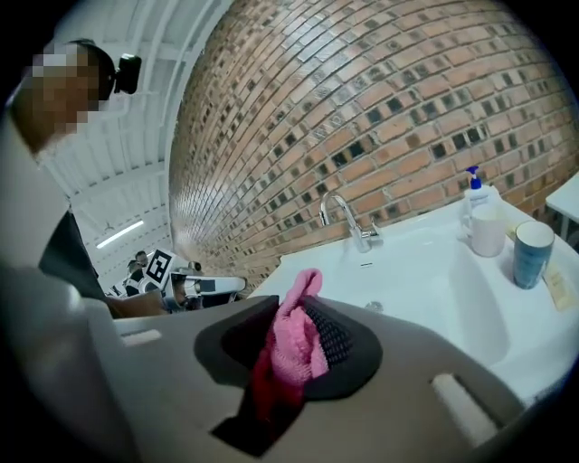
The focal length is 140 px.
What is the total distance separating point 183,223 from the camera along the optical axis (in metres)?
2.111

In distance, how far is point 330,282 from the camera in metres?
0.496

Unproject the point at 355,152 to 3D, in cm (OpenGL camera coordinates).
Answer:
(21.9, 26.1, -39.9)

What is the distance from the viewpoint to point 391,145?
0.328 meters

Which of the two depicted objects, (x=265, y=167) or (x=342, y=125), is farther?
(x=265, y=167)

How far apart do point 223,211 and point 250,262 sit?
493 mm

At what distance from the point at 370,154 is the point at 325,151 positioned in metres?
0.159

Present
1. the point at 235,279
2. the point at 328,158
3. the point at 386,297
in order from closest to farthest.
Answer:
the point at 235,279, the point at 386,297, the point at 328,158

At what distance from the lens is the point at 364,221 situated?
0.489 meters

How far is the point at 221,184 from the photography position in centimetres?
89.4

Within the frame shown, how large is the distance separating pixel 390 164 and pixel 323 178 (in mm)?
243

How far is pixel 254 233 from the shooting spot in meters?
0.921

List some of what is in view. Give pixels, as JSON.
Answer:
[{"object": "cloth", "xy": [295, 349]}]

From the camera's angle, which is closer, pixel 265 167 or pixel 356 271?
pixel 356 271

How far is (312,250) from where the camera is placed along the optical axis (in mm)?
686

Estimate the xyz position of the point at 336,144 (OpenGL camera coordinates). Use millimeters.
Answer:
(158, 300, -421)

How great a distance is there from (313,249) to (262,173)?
46.4cm

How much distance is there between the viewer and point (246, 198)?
31.77 inches
